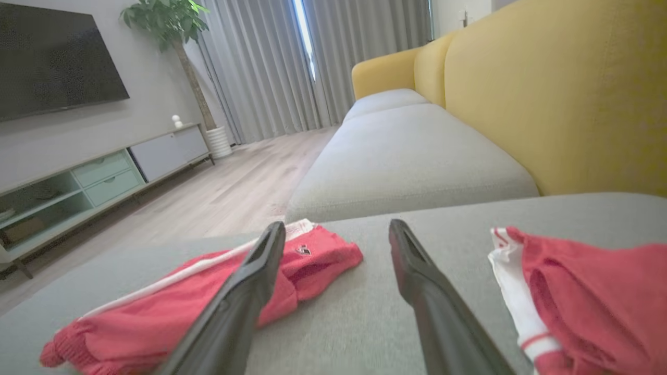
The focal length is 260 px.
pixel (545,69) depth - 47.1cm
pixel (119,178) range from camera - 191.6cm
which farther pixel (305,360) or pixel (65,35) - Pixel (65,35)
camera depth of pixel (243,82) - 350.8cm
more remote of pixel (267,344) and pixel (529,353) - Pixel (267,344)
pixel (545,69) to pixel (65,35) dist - 302.6cm
